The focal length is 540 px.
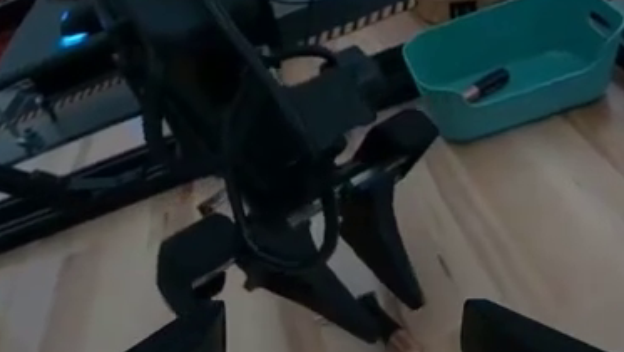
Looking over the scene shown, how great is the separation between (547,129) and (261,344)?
27.3 cm

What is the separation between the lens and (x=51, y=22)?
899mm

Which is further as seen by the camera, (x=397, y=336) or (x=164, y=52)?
(x=397, y=336)

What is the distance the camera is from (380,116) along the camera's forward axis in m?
0.524

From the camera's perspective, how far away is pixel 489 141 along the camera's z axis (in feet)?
1.462

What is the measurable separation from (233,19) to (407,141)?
128mm

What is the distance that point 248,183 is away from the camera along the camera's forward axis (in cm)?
28.5

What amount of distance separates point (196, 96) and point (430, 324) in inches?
7.63

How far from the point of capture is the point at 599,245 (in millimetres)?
340

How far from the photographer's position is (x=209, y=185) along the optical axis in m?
0.519

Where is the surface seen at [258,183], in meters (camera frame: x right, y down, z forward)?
(-0.028, 0.004, 0.284)

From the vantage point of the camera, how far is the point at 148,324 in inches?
15.93

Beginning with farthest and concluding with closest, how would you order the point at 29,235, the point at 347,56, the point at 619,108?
the point at 29,235, the point at 619,108, the point at 347,56

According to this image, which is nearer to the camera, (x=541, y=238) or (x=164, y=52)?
(x=164, y=52)

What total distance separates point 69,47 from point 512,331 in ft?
2.662

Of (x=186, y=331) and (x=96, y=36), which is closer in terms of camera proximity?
(x=186, y=331)

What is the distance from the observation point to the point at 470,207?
0.397 meters

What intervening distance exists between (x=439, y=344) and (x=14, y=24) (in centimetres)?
257.3

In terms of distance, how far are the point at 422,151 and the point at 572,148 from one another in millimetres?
145

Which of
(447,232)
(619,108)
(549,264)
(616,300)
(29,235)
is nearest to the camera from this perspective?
(616,300)

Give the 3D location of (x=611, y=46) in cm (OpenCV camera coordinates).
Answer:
(21.8, -9.3, 41.5)

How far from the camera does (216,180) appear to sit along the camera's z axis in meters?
0.514

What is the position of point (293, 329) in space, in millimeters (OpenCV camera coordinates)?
(-13, 103, 359)
